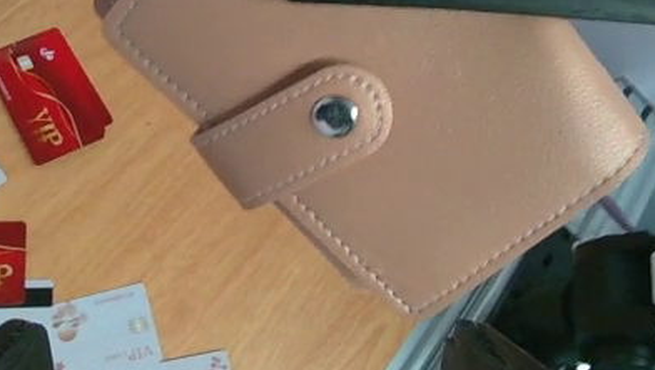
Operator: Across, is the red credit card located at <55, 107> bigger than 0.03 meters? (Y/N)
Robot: Y
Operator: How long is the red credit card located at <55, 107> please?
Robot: 0.091 meters
